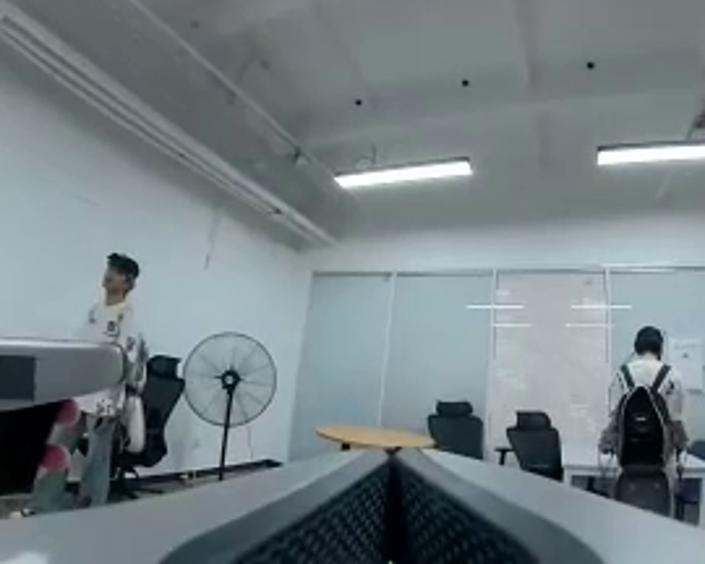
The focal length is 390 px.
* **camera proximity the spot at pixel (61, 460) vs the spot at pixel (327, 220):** The spot at pixel (61, 460).
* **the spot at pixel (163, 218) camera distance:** 3.47 m.
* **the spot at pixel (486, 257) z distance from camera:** 4.17 m.
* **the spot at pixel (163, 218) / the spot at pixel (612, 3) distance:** 4.13 m.
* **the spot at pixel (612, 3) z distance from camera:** 2.15 m.
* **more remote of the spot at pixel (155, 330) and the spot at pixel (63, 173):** The spot at pixel (155, 330).
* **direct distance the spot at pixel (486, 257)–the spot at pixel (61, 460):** 4.31 m.
